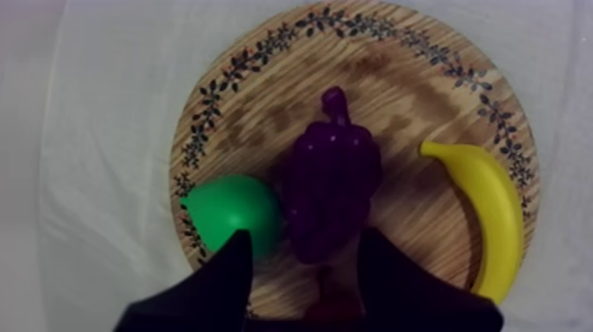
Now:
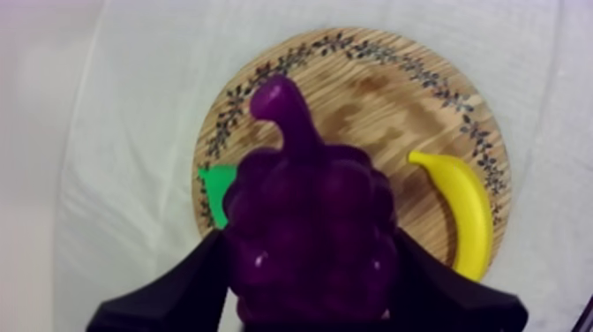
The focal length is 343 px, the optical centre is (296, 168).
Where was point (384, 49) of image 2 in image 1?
[381, 22]
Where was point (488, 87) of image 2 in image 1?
[505, 60]
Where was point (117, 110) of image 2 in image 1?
[86, 122]
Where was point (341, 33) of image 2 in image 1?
[328, 7]
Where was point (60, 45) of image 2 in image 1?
[25, 57]
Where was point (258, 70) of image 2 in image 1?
[233, 60]
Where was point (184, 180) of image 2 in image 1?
[163, 195]
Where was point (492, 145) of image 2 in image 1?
[516, 128]
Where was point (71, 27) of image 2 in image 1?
[35, 37]
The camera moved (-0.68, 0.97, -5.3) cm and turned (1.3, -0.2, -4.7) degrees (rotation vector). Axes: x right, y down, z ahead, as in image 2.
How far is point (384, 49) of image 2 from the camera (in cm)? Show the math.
Match in image 1: (381, 22)
Lens distortion: too large to triangulate
Estimated depth ≈ 29.9 cm
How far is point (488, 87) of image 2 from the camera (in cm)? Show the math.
Match in image 1: (505, 60)
Lens distortion: too large to triangulate
Estimated depth ≈ 28.5 cm
